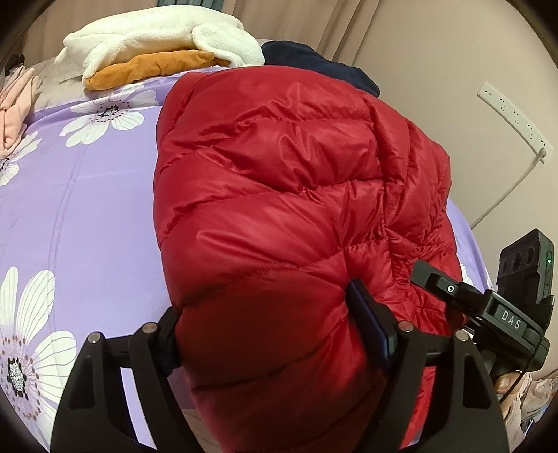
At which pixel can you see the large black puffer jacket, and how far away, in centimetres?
Can't see any large black puffer jacket
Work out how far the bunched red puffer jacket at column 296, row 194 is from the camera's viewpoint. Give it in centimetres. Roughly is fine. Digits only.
9
